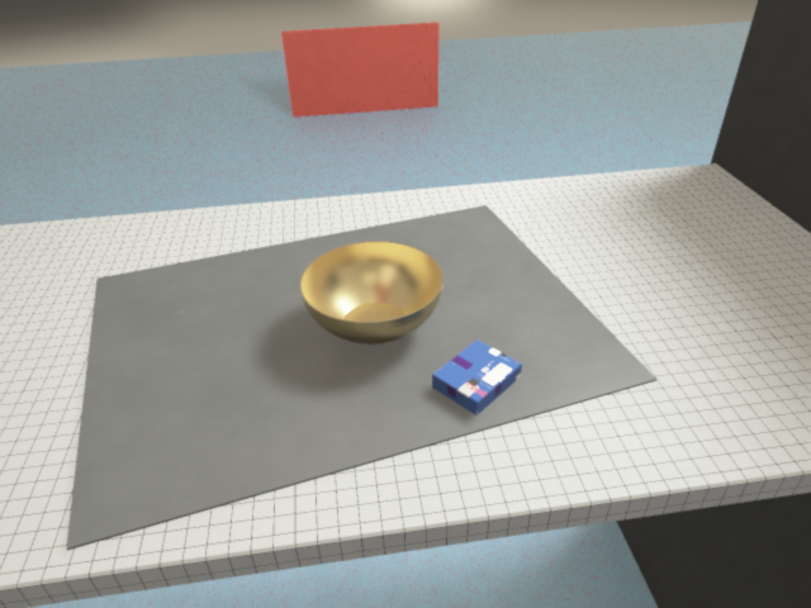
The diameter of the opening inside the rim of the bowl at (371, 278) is 13 cm.
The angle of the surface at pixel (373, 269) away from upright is 33°.
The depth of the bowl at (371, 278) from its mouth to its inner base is 5 cm.
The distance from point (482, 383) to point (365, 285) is 18 cm.
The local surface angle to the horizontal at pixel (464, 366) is 0°.
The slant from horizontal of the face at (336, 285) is 51°.
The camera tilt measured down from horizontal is 37°.
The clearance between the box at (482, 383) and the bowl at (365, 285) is 4 cm.
